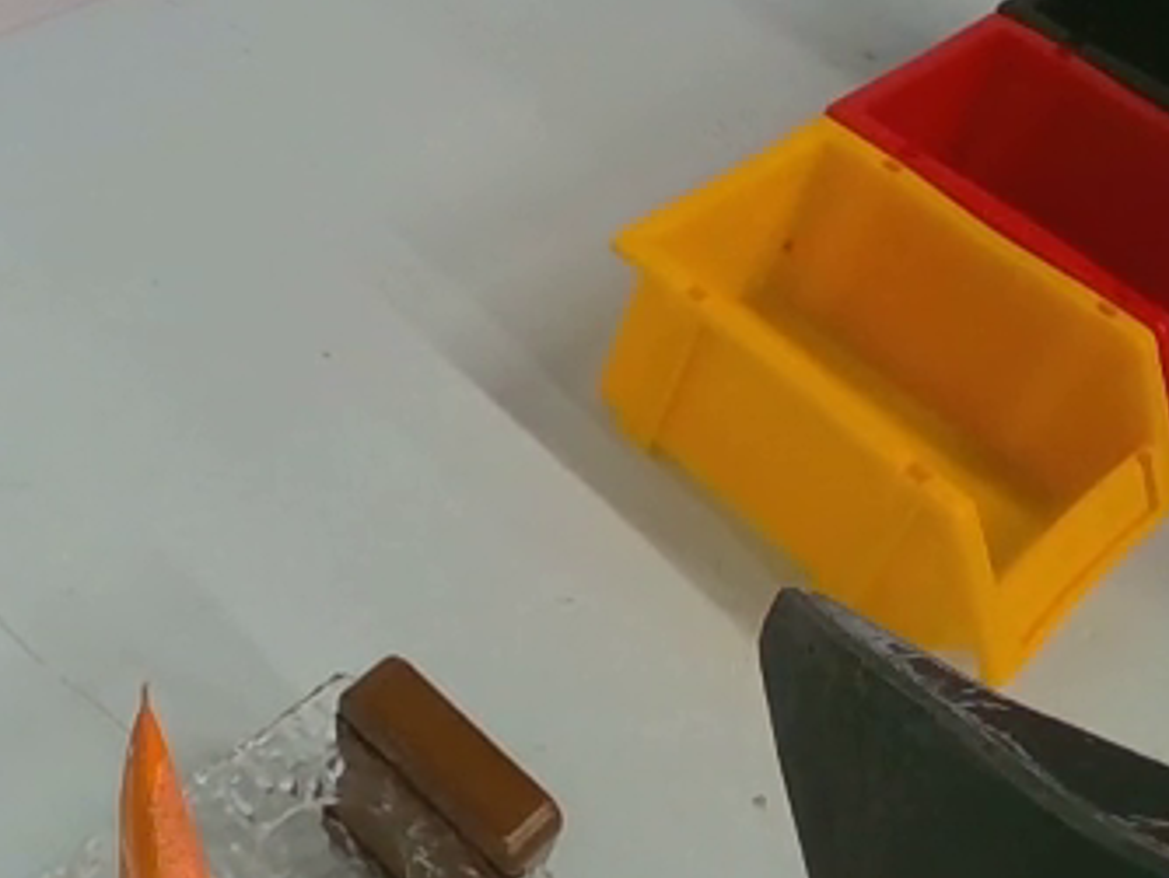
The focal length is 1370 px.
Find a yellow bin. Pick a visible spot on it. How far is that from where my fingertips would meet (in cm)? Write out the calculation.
Where the fingertips would meet: pixel (365, 606), depth: about 14.9 cm
Yellow bin: pixel (848, 442), depth: about 40.9 cm
Ahead = object depth - fingertip depth = 40.9 - 14.9 = 26.0 cm
Right of the fingertips: about 14.1 cm
Down from the fingertips: about -1.8 cm
Straight-line distance = sqrt(ahead^2 + right^2 + down^2) = sqrt(26.0^2 + 14.1^2 + (-1.8)^2) = 29.6 cm
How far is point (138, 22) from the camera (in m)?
0.621
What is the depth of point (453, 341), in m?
0.519
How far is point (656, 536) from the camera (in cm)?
47.1
